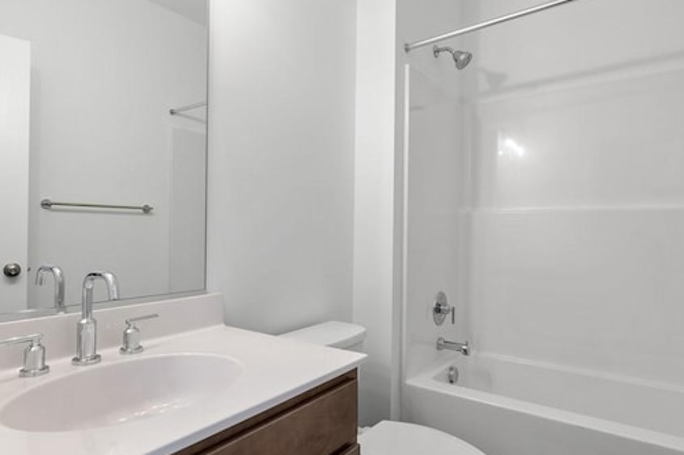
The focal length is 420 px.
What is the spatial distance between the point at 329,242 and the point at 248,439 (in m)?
1.09

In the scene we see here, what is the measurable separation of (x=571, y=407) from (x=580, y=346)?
11.6 inches

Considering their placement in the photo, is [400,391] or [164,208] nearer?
[164,208]

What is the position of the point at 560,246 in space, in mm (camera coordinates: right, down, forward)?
(1101, 97, 2126)

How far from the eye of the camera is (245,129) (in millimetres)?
1365

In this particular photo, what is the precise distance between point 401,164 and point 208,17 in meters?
0.92

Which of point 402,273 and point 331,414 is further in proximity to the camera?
point 402,273

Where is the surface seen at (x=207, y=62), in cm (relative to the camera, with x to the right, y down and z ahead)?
(-40, -49, 124)

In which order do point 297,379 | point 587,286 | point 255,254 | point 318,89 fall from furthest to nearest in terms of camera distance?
1. point 587,286
2. point 318,89
3. point 255,254
4. point 297,379

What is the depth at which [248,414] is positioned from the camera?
67 cm

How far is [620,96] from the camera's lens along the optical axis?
2.04 m

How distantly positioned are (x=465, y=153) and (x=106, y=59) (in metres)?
1.89

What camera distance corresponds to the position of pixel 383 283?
5.78ft

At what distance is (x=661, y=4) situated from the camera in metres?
1.97

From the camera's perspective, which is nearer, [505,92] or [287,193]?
[287,193]

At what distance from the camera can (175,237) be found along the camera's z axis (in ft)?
3.85

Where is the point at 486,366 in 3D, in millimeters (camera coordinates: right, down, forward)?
(762, 739, 2217)

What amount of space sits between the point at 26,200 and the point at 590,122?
7.58 feet

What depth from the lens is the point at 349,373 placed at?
97 cm

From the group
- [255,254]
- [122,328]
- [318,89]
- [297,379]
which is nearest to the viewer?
[297,379]

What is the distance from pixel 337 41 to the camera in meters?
1.77

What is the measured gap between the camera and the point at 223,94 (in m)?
1.29

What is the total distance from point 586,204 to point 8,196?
2.27 metres
